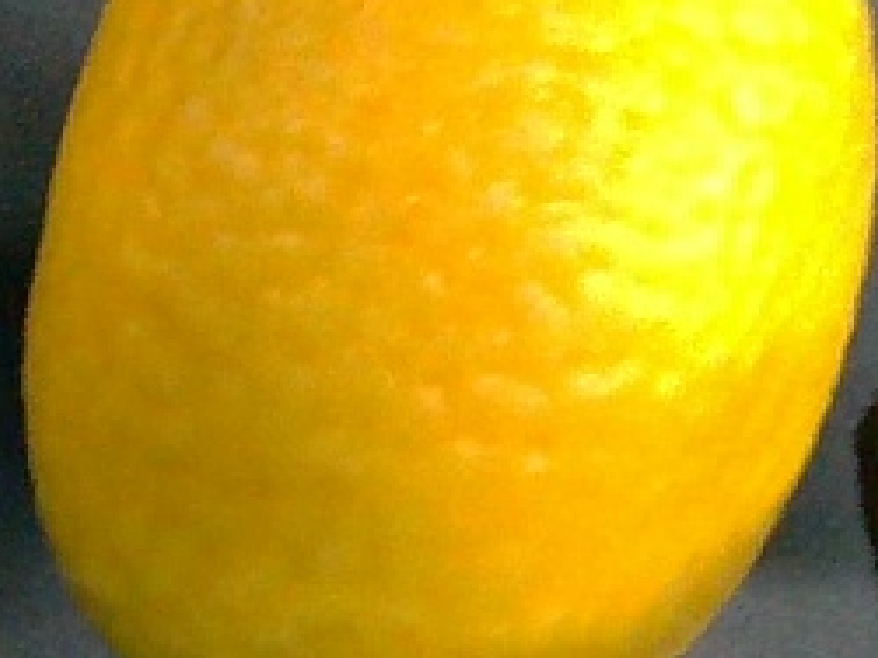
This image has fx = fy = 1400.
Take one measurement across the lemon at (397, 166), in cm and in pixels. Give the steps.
Actual size ≈ 4.9 cm
Edges: (78, 87), (862, 283)
Apparent size = √((862 - 78)² + (283 - 87)²) = 808 px
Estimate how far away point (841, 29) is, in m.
0.081
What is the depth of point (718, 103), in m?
0.074
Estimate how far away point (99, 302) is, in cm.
7.9
